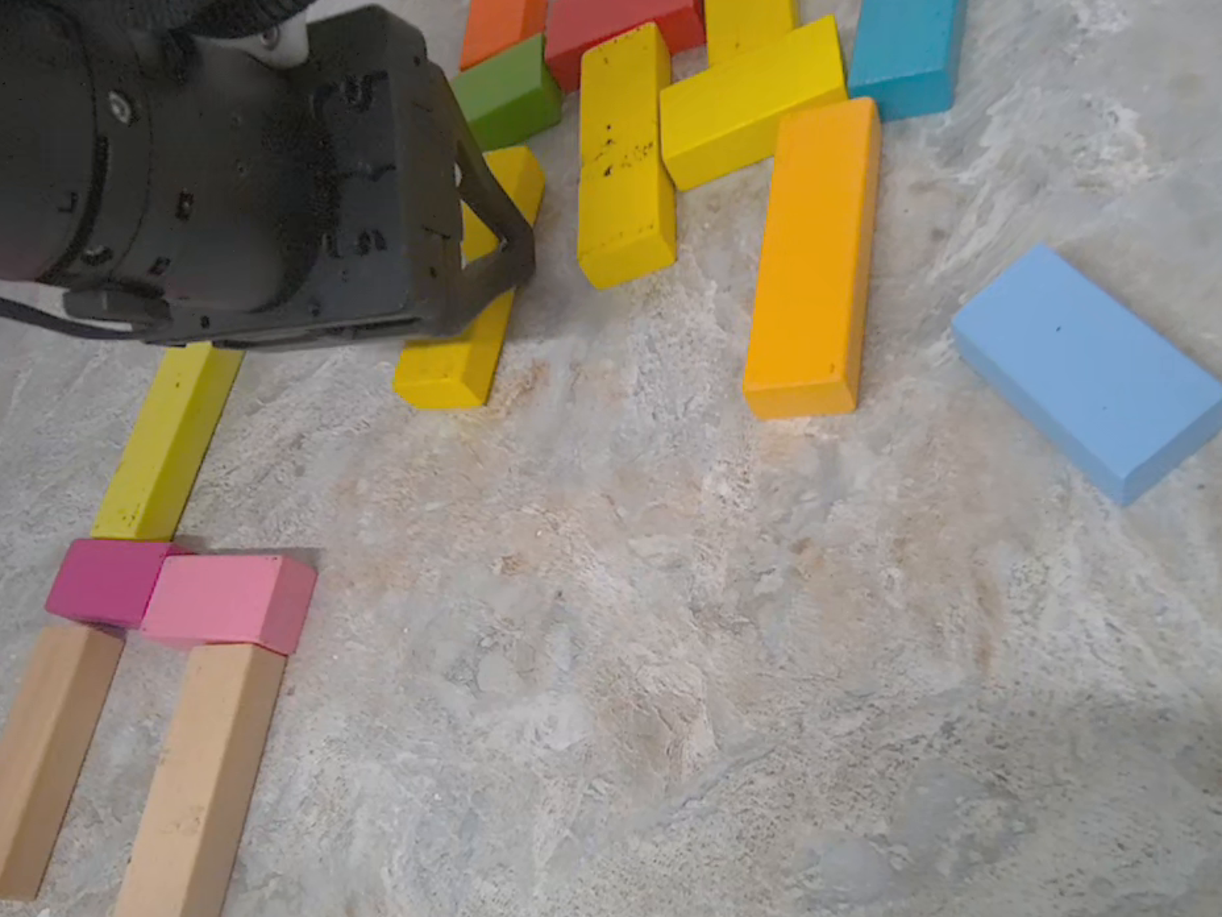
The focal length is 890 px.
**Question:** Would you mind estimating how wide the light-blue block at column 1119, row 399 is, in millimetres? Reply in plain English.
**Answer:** Side to side, the width of the light-blue block at column 1119, row 399 is about 32 mm.

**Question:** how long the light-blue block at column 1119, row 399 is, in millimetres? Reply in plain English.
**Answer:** The true length of the light-blue block at column 1119, row 399, not its pixel size, is 61 mm.

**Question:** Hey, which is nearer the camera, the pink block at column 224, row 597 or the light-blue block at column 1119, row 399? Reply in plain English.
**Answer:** Of the pink block at column 224, row 597 and the light-blue block at column 1119, row 399, the lower depth value goes to the light-blue block.

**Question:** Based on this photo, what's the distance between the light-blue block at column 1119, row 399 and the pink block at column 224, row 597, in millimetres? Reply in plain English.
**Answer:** The 3D distance between the light-blue block at column 1119, row 399 and the pink block at column 224, row 597 comes to 281 mm.

